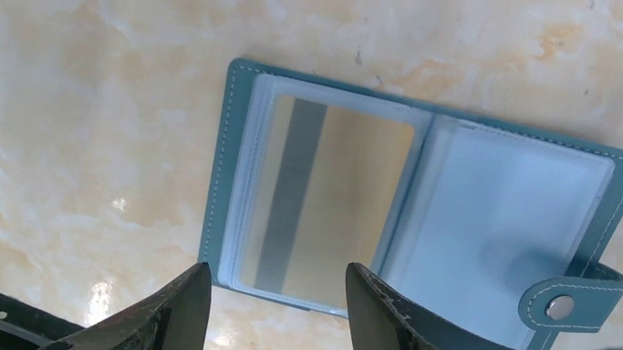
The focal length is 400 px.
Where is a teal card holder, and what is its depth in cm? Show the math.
Location: (474, 201)
Endpoints: (211, 170), (599, 258)
Size in pixels = √((599 - 211)² + (258 - 170)²) = 398 px
Physical size ≈ 16.2 cm
Distance from the camera = focal length · physical size / size in pixels = 400 · 16.2 / 398 = 16.3 cm
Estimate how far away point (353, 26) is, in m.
0.152
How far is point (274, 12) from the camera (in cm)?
15.4
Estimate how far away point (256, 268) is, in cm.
18.8
